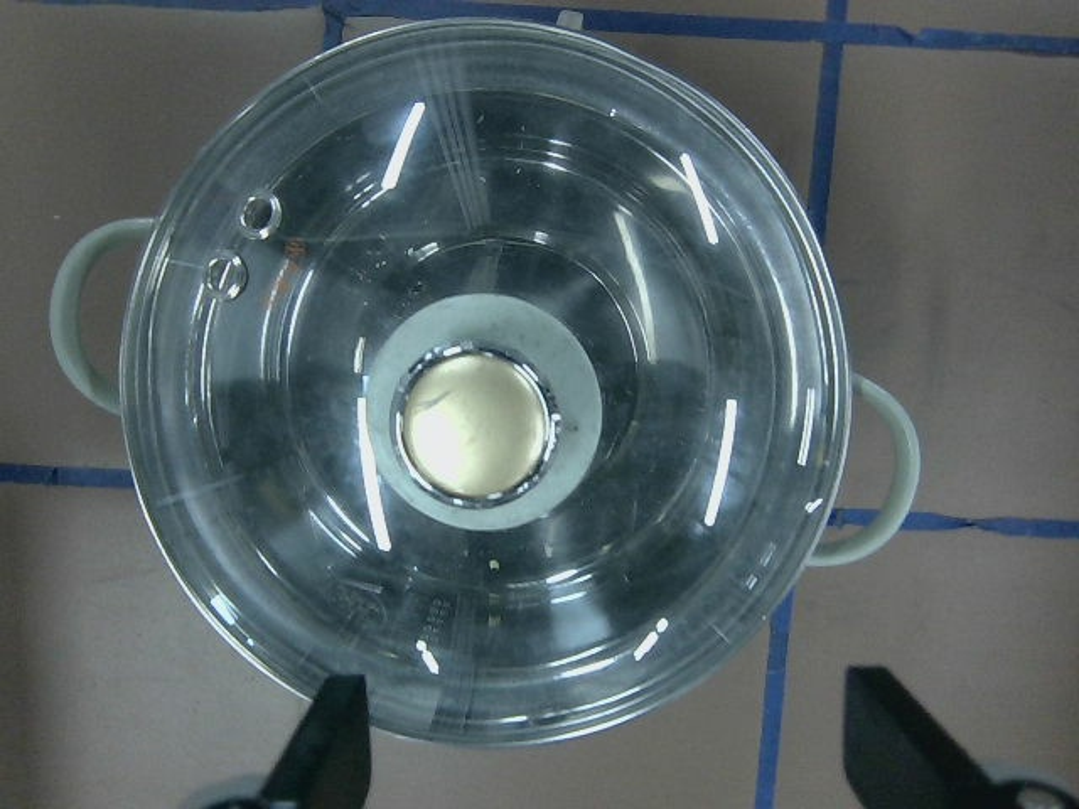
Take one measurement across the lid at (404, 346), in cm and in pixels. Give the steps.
Physical size ≈ 23.7 cm
Edges: (153, 239), (821, 526)
Size in pixels = √((821 - 153)² + (526 - 239)²) = 727 px
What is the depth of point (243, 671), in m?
0.41
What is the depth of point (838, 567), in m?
0.40
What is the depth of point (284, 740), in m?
0.41
